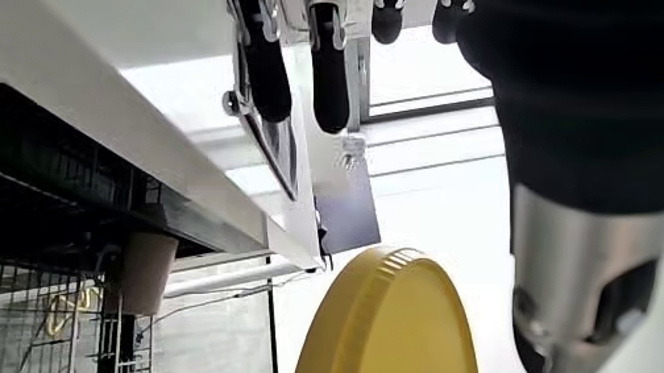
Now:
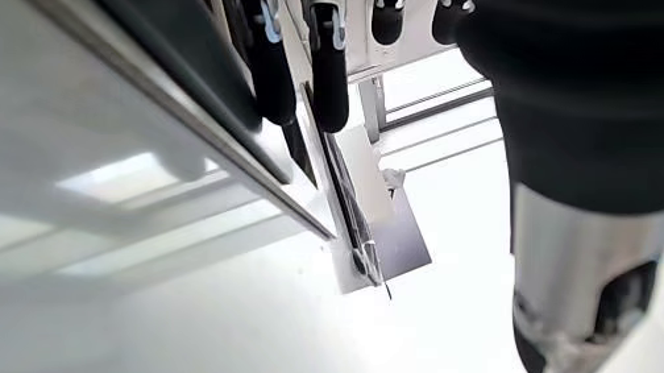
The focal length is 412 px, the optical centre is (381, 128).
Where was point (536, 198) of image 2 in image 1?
on the gripper
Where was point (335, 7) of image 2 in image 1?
on the gripper
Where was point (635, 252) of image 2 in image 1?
on the gripper
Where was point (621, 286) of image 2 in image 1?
on the gripper
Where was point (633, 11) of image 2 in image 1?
on the gripper
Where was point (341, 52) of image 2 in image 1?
on the gripper
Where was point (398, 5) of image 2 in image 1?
on the gripper
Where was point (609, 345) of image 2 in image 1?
on the gripper
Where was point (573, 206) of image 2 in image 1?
on the gripper
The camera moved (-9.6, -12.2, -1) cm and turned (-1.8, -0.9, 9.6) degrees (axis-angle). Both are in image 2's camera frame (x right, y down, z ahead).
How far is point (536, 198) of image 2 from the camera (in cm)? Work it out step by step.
In image 1: it moves with the camera, so can't triangulate
Estimated depth ≈ 7.3 cm
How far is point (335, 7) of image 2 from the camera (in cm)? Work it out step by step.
In image 1: it moves with the camera, so can't triangulate
Estimated depth ≈ 14.5 cm
